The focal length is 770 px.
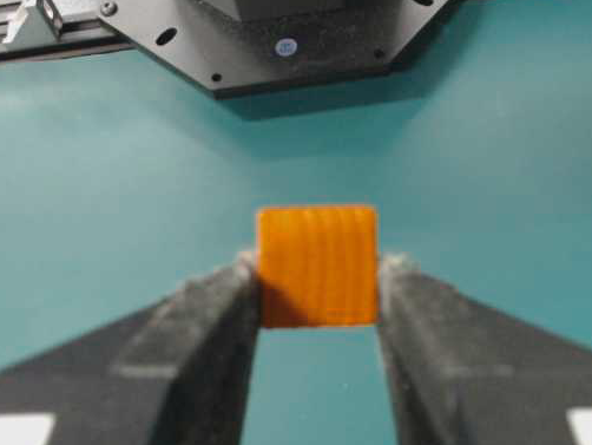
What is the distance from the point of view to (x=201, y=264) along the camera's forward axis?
1.122 feet

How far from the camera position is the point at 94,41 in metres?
0.41

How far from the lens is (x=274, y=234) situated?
0.503 ft

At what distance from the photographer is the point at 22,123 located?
0.40 meters

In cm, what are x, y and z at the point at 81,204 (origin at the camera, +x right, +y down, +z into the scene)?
(-10.1, -0.8, 36.6)

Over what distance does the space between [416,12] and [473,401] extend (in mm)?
312

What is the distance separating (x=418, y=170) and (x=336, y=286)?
20.5cm

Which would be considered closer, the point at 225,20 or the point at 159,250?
the point at 159,250

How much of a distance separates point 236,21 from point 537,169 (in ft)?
0.53

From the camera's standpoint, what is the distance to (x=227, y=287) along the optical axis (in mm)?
132

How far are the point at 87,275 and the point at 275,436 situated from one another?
0.12 meters

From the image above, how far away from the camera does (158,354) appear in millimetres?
94

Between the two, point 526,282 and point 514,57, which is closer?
point 526,282

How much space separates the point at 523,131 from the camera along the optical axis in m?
0.35

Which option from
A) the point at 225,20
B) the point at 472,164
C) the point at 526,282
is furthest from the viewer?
the point at 225,20

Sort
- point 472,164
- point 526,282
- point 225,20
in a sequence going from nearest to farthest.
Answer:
point 526,282
point 472,164
point 225,20

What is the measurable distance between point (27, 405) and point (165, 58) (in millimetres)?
312

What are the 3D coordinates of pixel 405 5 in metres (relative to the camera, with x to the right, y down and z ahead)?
(0.052, -0.104, 0.369)

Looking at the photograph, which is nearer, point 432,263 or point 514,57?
point 432,263

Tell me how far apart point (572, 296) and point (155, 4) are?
0.809ft

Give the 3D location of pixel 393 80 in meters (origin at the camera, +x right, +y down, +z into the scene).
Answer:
(0.048, -0.069, 0.377)

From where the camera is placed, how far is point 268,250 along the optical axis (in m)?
0.15

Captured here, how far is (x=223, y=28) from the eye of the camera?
0.38 metres
